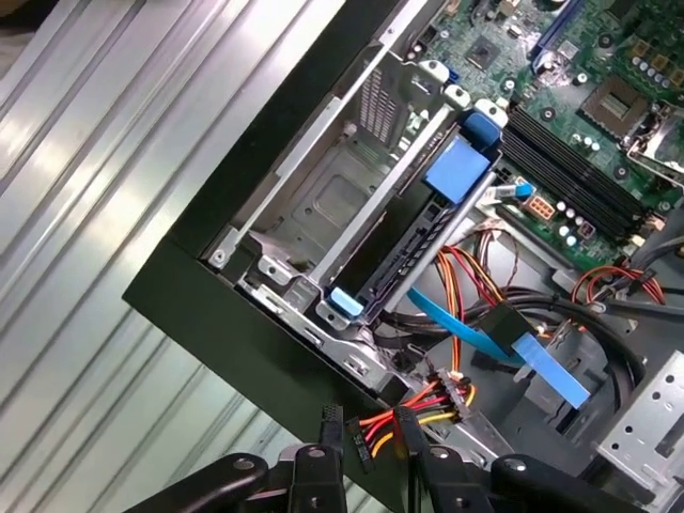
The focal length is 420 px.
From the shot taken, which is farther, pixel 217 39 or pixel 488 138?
pixel 217 39

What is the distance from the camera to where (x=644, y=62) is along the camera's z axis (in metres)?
0.341

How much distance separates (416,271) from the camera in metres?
0.215

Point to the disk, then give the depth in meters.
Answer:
(417, 239), 0.210 meters

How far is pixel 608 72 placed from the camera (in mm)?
343

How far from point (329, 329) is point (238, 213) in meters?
0.070

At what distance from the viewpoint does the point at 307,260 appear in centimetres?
35.1

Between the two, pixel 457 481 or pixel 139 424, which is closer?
pixel 457 481

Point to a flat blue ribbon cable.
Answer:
(533, 362)

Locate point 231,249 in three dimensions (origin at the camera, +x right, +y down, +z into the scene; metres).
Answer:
(-0.051, -0.006, 0.196)

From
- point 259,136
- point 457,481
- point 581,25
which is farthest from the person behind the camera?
point 581,25

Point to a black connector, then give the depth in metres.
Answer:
(358, 441), 0.176 metres

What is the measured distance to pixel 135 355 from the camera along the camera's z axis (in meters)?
0.373

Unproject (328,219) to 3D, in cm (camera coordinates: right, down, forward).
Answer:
(-1.2, -3.6, 36.2)

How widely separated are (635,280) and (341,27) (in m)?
0.270

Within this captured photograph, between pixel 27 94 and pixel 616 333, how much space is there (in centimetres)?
50.3

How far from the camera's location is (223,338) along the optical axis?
0.191 m

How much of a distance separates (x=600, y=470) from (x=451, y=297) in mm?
125

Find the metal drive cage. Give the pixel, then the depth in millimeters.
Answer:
(321, 198), 362 millimeters

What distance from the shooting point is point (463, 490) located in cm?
9.2

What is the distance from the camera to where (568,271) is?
0.354 metres
